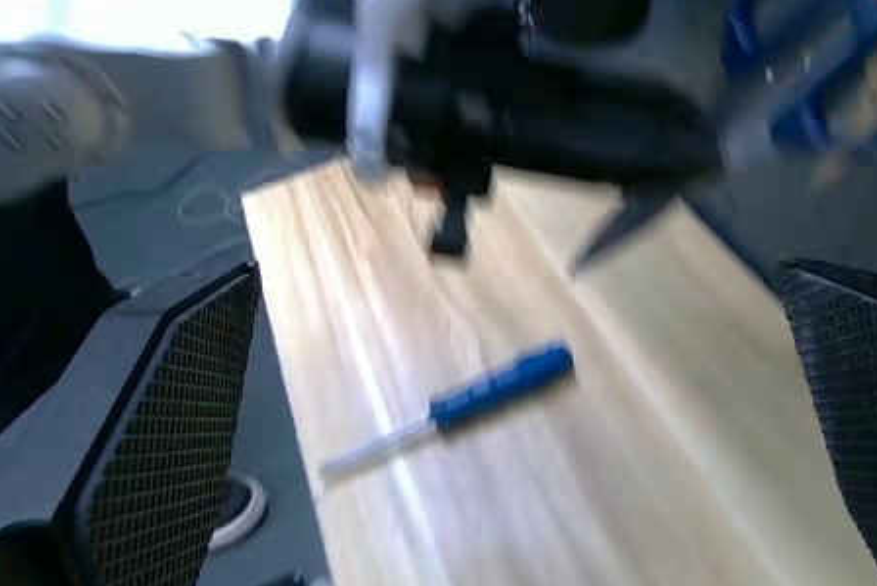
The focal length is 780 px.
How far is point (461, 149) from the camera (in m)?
0.25
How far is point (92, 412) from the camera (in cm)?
6.5
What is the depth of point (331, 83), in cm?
25.0
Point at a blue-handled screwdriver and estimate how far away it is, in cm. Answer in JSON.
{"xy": [549, 365], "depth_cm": 43.4}
